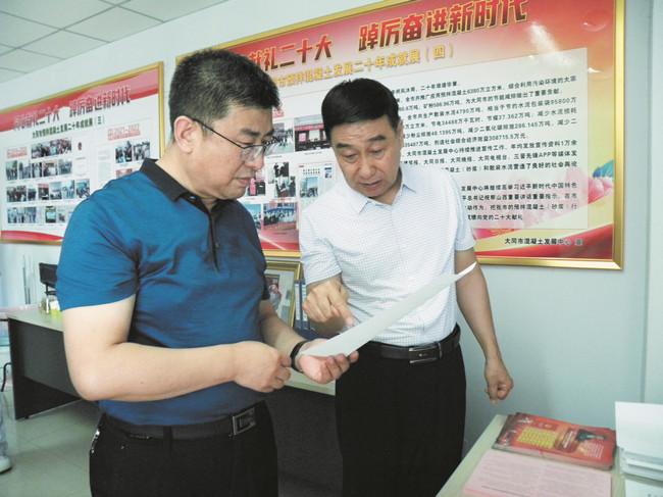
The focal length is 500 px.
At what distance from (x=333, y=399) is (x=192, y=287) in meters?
1.27

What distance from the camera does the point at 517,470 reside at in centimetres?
98

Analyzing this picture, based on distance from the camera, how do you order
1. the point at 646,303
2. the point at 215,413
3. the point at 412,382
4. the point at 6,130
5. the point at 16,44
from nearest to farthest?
the point at 215,413 < the point at 412,382 < the point at 646,303 < the point at 16,44 < the point at 6,130

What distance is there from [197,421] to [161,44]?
2743mm

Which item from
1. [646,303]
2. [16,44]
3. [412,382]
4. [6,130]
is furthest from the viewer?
[6,130]

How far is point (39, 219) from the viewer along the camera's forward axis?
3.98 m

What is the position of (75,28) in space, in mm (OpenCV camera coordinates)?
(-1590, -1371, 3104)

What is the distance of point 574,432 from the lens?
1.14m

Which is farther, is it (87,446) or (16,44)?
(16,44)

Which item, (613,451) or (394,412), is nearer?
(613,451)

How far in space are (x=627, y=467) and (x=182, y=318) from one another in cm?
91

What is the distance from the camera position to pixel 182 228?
100cm

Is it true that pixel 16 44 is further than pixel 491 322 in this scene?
Yes

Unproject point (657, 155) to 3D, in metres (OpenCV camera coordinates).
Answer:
(1.05, -0.30, 1.60)

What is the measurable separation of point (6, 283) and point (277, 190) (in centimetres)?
313

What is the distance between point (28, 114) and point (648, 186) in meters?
4.37

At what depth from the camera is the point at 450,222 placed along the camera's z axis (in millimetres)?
1506

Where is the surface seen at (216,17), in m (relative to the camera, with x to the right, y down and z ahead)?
(-0.65, -1.30, 2.81)

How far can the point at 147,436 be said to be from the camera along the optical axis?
1.00 metres

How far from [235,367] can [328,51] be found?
1.90m

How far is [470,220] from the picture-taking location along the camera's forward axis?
2.06 m

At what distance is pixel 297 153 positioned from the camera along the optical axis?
254 cm

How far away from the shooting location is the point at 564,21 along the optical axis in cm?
180
